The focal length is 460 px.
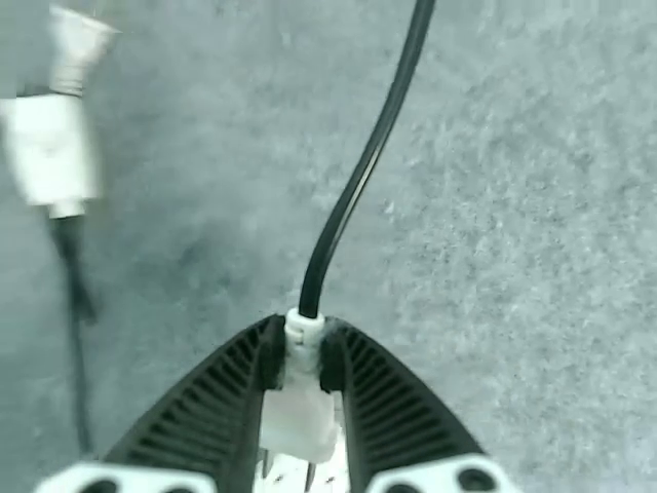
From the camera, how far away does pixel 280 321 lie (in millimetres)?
126

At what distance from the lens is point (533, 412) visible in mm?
203

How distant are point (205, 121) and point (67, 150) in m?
0.066

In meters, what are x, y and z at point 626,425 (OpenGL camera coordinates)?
(0.121, -0.075, -0.195)

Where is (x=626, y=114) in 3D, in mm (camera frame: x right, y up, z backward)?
(117, 53, -187)

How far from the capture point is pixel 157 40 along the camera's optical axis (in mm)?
231

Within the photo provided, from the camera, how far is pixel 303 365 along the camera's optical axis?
0.400 ft

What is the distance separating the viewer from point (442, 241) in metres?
0.208

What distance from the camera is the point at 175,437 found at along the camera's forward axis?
83 mm

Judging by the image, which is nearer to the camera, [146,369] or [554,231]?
[554,231]

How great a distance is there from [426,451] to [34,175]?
8.90 inches

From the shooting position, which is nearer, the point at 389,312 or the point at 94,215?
the point at 389,312

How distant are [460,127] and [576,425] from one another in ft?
0.453

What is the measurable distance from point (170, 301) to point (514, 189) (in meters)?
0.176

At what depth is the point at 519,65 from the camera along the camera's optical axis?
196mm

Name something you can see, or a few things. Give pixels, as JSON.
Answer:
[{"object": "black cord", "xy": [359, 164]}]

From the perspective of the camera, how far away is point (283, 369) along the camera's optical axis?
0.403 feet

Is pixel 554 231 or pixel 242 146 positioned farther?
pixel 242 146
